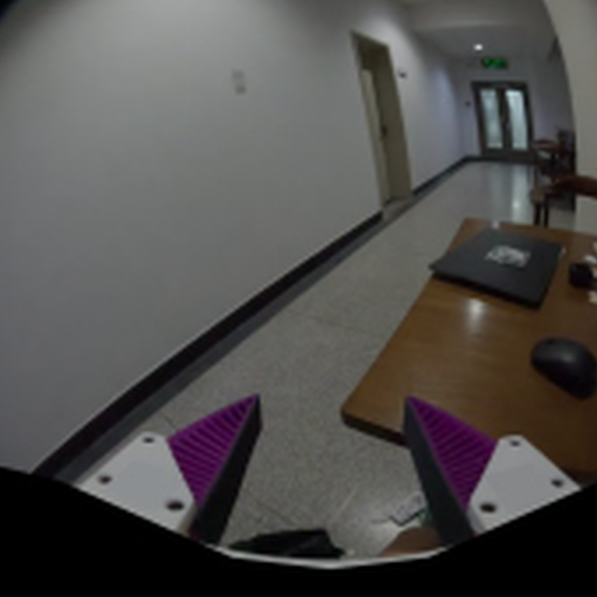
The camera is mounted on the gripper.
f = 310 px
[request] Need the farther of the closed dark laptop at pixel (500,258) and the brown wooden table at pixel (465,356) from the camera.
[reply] That's the closed dark laptop.
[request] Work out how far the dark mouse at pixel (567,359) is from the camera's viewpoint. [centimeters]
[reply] About 25.6 cm from the camera.
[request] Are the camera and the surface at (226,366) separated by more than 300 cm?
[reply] no
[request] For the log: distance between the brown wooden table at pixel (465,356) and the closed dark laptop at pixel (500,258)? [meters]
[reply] Close to 0.296 m.
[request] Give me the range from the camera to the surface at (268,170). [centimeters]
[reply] 192.9 cm, roughly.
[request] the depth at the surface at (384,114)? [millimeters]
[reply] The surface at (384,114) sits about 3220 mm away.
